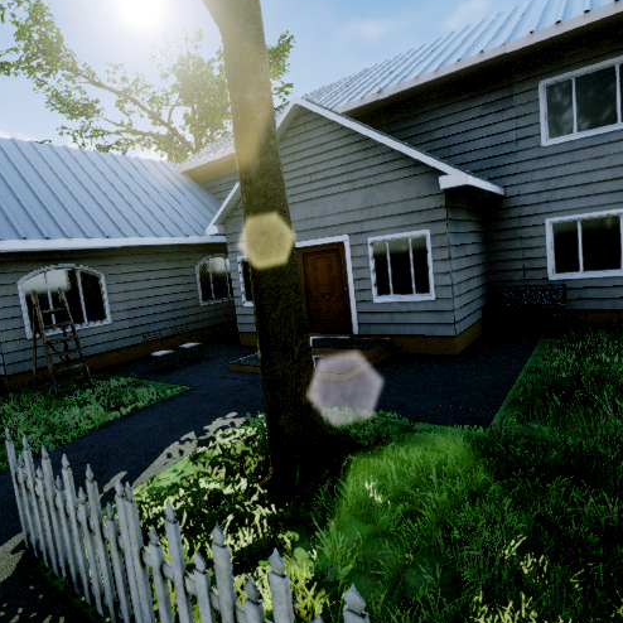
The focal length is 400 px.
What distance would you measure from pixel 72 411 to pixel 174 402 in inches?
70.7

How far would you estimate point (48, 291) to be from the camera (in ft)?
31.0

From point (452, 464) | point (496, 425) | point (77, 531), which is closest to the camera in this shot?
point (77, 531)

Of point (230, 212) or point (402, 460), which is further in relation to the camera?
point (230, 212)

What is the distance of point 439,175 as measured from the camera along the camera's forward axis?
765cm

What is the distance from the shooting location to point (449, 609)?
260 centimetres

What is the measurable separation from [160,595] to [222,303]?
11.9 meters

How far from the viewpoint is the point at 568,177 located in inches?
354

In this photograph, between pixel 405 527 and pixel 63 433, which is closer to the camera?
pixel 405 527

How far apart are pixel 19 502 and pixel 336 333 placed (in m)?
6.89

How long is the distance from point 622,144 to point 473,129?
302 cm

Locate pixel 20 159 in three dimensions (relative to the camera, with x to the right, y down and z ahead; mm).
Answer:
(-8020, -4200, 10801)

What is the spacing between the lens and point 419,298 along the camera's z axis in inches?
325

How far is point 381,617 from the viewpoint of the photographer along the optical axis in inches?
97.0

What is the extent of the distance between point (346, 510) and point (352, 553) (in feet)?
1.58

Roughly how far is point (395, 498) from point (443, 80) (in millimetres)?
9737

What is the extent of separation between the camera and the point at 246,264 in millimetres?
10935

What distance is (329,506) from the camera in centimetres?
374

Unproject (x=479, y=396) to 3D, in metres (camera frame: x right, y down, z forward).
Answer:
(2.41, 1.21, 5.89)

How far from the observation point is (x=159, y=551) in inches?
89.0

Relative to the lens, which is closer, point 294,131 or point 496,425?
point 496,425

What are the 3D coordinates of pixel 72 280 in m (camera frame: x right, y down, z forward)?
(-5.99, -0.79, 9.91)

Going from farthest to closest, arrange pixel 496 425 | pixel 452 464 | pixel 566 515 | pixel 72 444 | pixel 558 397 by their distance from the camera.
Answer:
pixel 72 444, pixel 558 397, pixel 496 425, pixel 452 464, pixel 566 515
